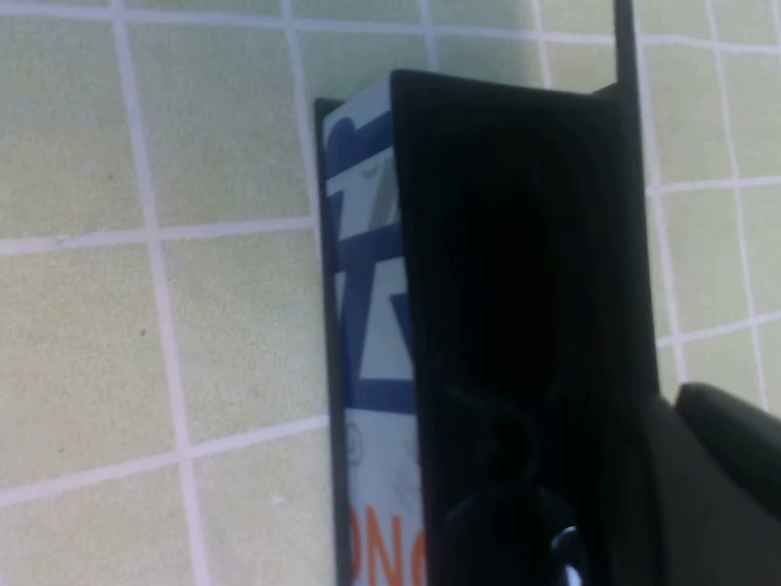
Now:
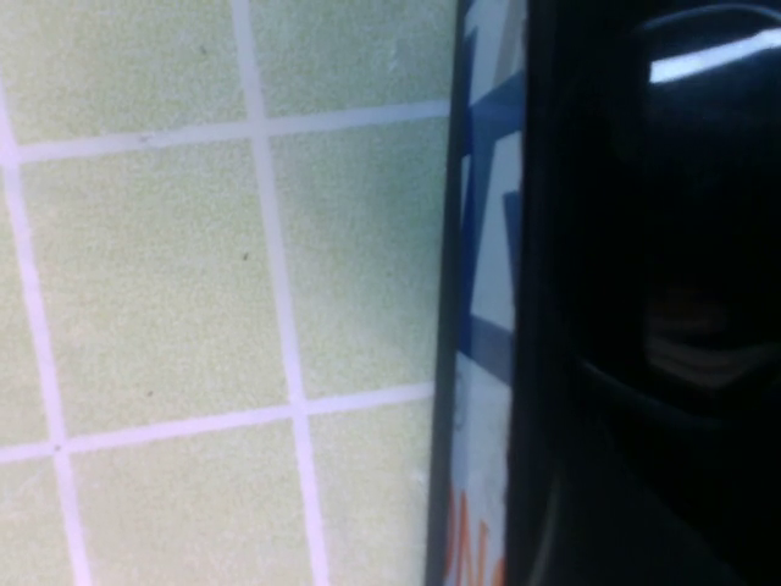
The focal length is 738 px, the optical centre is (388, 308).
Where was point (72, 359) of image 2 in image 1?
out of view
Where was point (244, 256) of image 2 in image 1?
[142, 333]
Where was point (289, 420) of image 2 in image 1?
[177, 464]
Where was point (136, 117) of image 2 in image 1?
[53, 224]
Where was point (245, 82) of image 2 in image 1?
[143, 201]
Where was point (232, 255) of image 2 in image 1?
[132, 332]
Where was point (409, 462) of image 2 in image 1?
[271, 488]
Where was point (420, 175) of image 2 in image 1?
[272, 271]
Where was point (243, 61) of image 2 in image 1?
[141, 186]
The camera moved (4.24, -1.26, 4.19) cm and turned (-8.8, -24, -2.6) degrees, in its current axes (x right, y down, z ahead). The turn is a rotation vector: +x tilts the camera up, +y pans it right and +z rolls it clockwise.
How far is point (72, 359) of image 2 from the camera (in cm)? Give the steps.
Same point in image 1: out of view, so can't triangulate
Estimated depth: about 12.8 cm
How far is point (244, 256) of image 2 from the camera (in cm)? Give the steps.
Same point in image 1: (142, 333)
Lens distortion: small
Without the rotation = (142, 333) rotated by (8.8, 24, 2.6) degrees = (462, 215)
Parallax in x = 462 - 244 = 218 px
Pixels from centre = 462 - 388 = 74 px
Depth = (focal length * move right - pixels from centre * move ahead) / parallax = (738 * 4.24 - 74 * 4.19) / 218 = (3129.12 - 310.06) / 218 = 2819.06 / 218 = 12.9 cm
